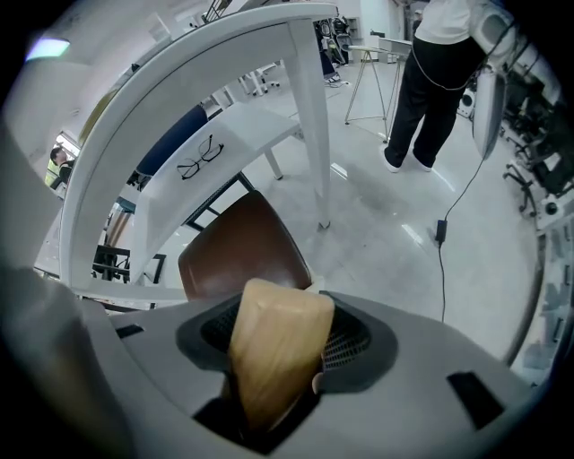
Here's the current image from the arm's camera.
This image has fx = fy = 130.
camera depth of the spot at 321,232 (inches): 28.8
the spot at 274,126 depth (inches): 10.5
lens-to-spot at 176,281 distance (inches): 35.5
